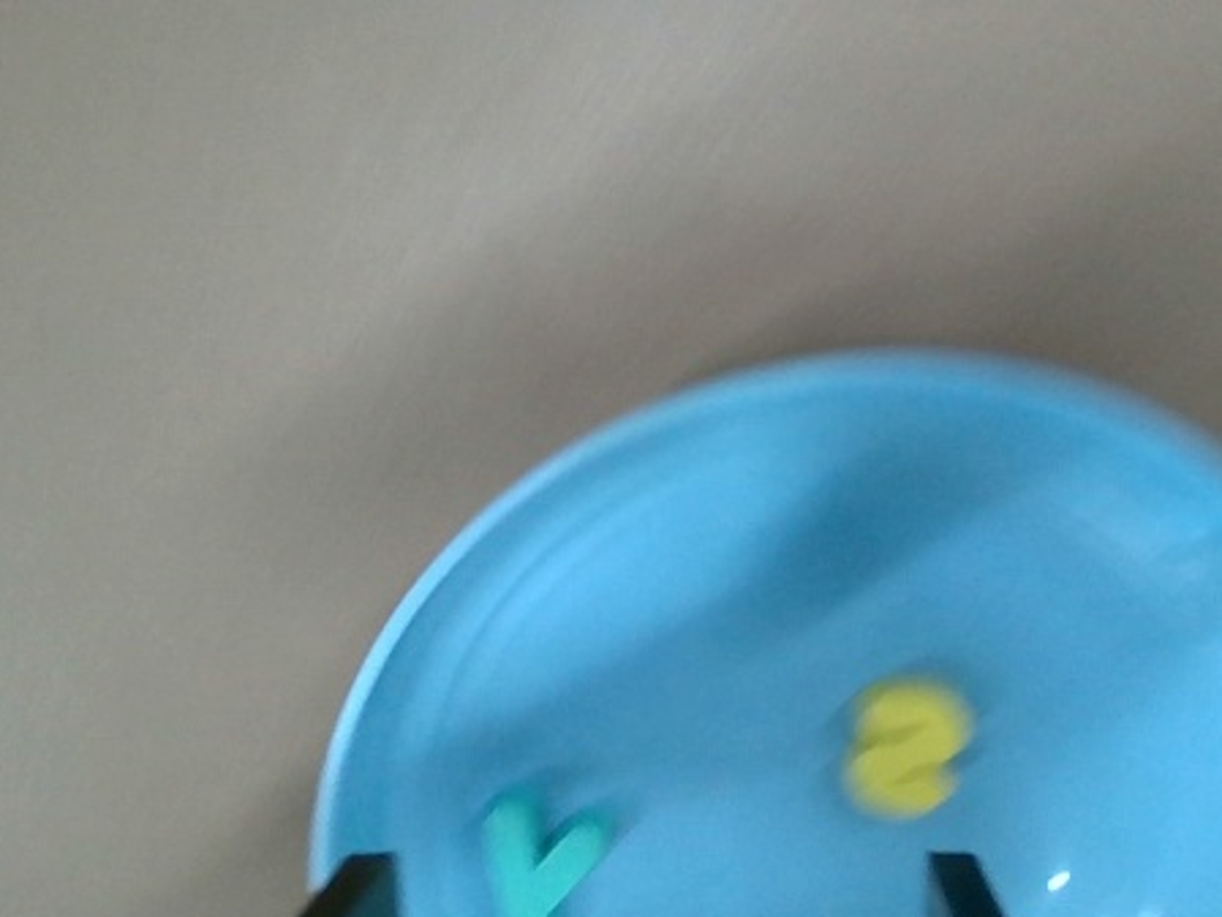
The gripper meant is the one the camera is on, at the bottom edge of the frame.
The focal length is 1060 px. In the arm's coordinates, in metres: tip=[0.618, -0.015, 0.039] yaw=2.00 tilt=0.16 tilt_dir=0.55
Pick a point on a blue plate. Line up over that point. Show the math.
Blue plate: pixel (640, 654)
Going straight down, the gripper lands at: (671, 758)
Gap right in the image ≈ -0.005 m
Gap up in the image ≈ 0.021 m
Image right, in the arm's axes = (cos(yaw), sin(yaw)) = (cos(2.00), sin(2.00)) = (-0.416, 0.909)
Image up, in the arm's axes = (-sin(yaw), cos(yaw)) = (-0.909, -0.416)
Move = gap right · image right + gap up · image up = -0.005 · (-0.416, 0.909) + 0.021 · (-0.909, -0.416) = (-0.017, -0.013) m
New position = tip + move = (0.618, -0.015) + (-0.017, -0.013) = (0.601, -0.028) m
Length of the move = √((-0.017)² + (-0.013)²) = 0.021 m
Already lined up (within 0.02 m)? 0.021 ≥ 0.02, so no
